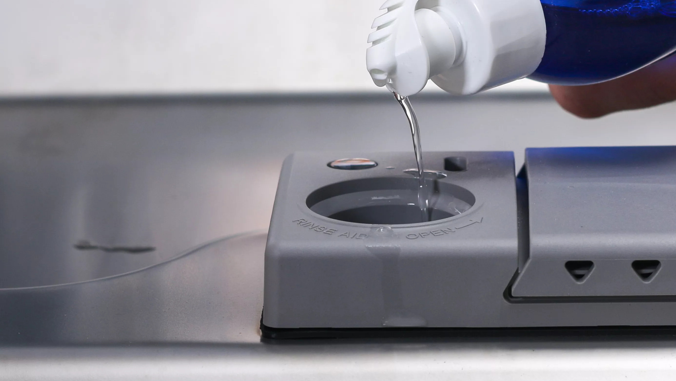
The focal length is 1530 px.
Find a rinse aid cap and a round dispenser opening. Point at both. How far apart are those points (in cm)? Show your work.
Rinse aid cap: pixel (458, 30), depth ≈ 36.5 cm
Round dispenser opening: pixel (389, 202), depth ≈ 40.2 cm
Offset in the image plane ≈ 4.9 cm
Depth offset = 40.2 - 36.5 = 3.7 cm
Distance = sqrt(offset in the image plane^2 + depth offset^2) = sqrt(4.9^2 + 3.7^2) = 6.1 cm
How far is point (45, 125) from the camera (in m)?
0.530
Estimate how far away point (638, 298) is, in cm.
37.8
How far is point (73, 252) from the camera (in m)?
0.441
